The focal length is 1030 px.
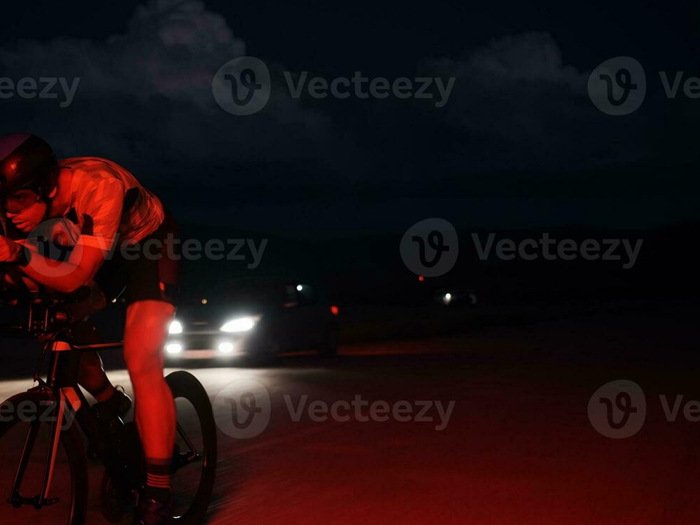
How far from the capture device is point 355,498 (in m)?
7.05

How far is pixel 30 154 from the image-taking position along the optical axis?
4.23 metres

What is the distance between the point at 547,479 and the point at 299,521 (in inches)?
96.1

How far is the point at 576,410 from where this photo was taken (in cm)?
1251

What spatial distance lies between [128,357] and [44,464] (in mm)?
711

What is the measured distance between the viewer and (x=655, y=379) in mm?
16943

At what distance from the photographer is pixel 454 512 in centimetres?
665

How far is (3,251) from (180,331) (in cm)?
1469

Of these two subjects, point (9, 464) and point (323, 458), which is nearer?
point (9, 464)

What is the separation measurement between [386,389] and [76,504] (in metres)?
10.1

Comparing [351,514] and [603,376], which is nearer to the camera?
[351,514]

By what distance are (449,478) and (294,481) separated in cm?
120

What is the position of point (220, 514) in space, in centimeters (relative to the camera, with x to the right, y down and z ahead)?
(-81, 157, 637)

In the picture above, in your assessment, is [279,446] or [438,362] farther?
[438,362]

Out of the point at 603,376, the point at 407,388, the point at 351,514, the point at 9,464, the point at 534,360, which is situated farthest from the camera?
the point at 534,360

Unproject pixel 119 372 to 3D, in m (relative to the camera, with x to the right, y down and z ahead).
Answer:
(-3.68, 1.76, 16.21)

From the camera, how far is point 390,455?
8.99m

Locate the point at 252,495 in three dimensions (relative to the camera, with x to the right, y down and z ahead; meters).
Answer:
(-0.67, 1.60, 7.00)

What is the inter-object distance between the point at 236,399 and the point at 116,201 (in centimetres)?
860

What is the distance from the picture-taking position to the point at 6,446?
4.31 meters

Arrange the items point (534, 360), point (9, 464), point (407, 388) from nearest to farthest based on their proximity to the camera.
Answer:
point (9, 464)
point (407, 388)
point (534, 360)

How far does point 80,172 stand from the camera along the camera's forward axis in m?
4.55

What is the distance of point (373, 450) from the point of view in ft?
30.3
